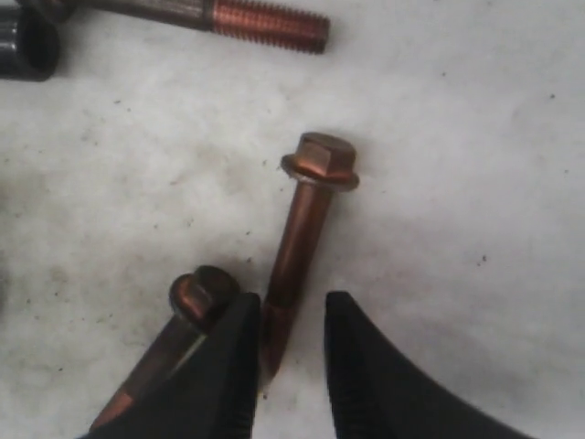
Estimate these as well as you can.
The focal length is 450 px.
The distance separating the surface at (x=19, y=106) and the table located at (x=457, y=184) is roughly 12.2 centimetres.
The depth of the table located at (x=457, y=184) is 12.0 centimetres.
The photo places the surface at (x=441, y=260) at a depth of 12.5 centimetres.
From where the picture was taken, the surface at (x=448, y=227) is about 12.3 centimetres away.
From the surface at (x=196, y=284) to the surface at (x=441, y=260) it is 6.8 centimetres.
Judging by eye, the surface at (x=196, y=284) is 12.0 centimetres from the camera.
